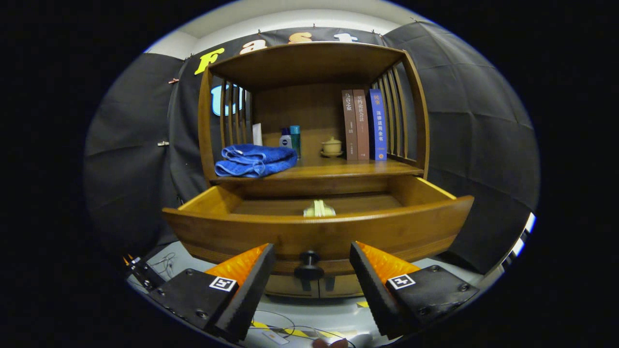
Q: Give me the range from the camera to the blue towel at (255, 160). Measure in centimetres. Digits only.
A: 35.4
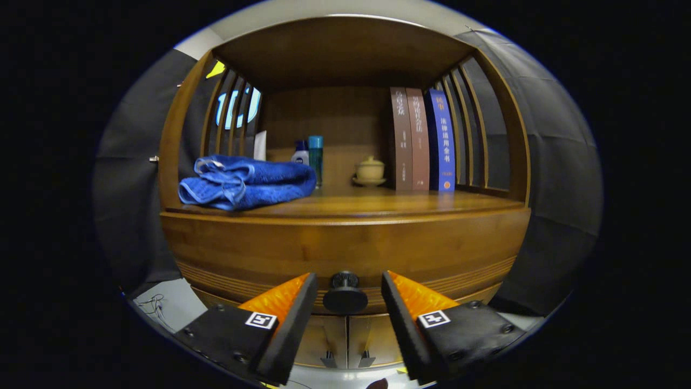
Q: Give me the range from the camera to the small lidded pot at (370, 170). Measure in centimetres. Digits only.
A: 40.4
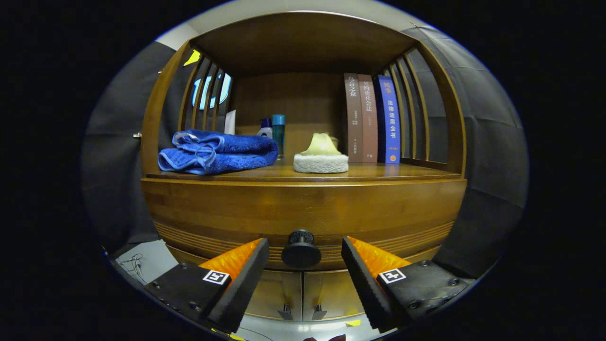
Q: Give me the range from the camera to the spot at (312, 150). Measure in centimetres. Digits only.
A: 19.6
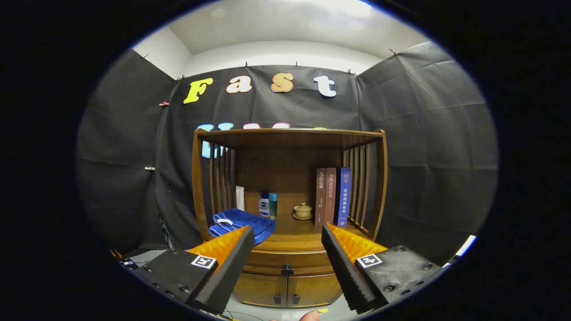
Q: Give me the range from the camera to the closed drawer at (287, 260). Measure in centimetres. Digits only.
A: 34.3
